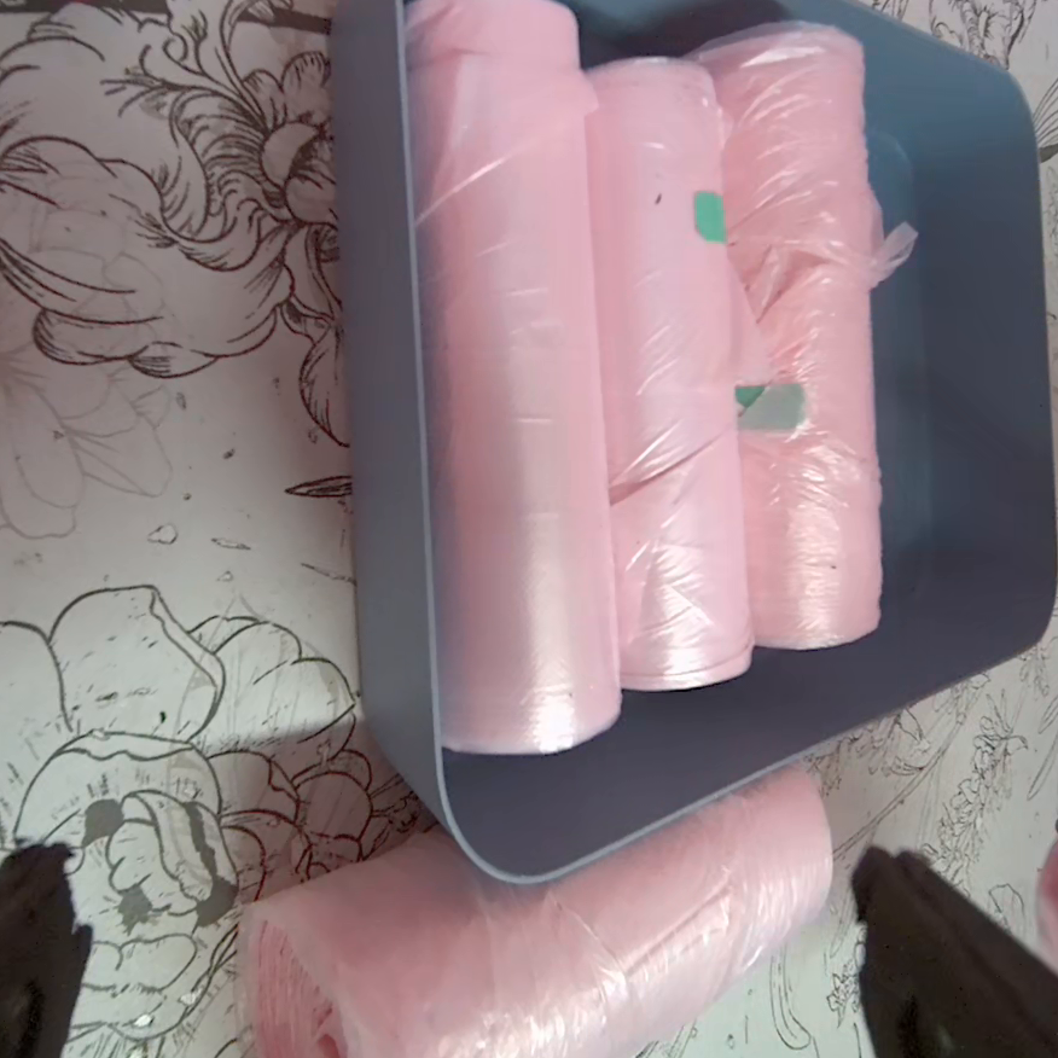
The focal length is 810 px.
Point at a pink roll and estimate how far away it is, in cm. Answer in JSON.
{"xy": [458, 998], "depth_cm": 13.6}
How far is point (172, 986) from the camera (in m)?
0.153
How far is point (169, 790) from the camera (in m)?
0.153
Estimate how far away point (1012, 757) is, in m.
0.359
